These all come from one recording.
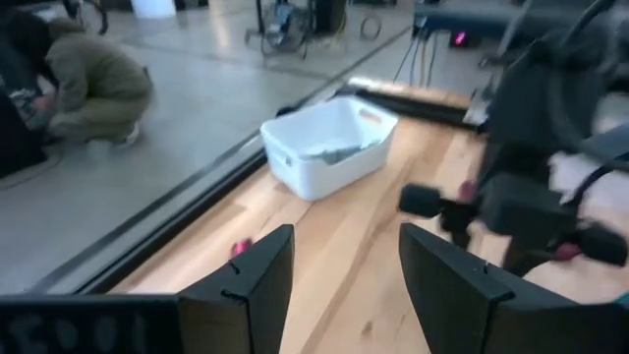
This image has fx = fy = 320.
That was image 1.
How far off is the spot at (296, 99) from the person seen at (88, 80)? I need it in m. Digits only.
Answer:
1.494
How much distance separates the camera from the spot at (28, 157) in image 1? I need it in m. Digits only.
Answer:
2.000
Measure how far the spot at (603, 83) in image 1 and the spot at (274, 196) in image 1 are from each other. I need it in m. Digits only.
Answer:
0.395
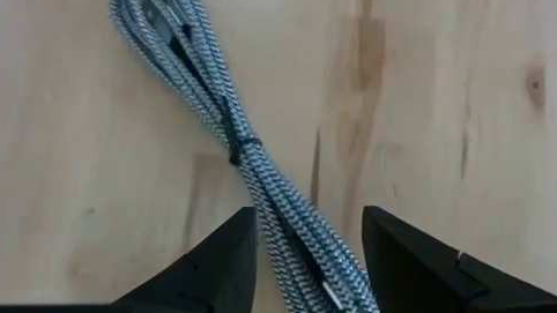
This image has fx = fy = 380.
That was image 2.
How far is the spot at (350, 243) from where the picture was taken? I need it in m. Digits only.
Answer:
0.133
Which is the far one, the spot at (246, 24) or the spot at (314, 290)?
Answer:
spot at (246, 24)
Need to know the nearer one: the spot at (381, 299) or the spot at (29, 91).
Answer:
spot at (381, 299)
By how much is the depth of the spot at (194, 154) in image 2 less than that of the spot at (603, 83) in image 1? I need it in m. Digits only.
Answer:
0.067
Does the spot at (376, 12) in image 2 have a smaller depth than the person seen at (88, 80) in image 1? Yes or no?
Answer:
Yes.
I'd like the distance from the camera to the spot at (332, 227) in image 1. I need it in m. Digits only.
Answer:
0.441
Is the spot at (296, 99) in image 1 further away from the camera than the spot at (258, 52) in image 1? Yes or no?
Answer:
No.
